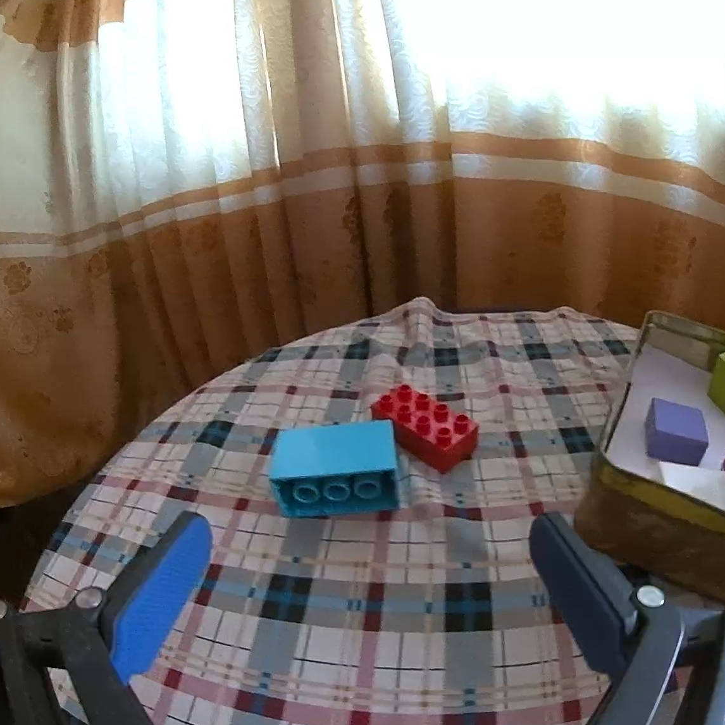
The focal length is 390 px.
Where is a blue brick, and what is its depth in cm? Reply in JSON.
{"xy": [325, 470], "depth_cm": 18.6}
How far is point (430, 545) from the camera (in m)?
0.178
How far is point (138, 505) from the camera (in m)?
0.203
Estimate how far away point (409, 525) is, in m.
0.190
